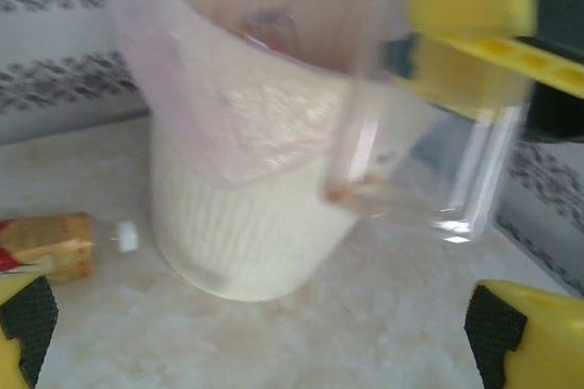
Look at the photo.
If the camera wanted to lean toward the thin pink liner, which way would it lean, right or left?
left
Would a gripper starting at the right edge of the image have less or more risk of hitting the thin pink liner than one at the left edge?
less
